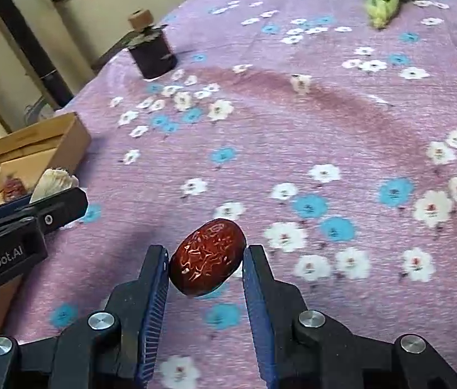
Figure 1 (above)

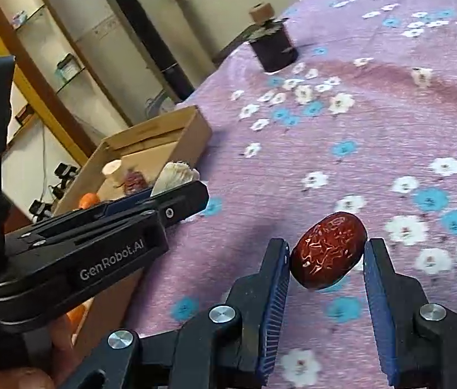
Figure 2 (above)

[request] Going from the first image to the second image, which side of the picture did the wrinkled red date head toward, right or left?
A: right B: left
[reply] A
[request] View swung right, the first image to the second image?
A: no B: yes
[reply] A
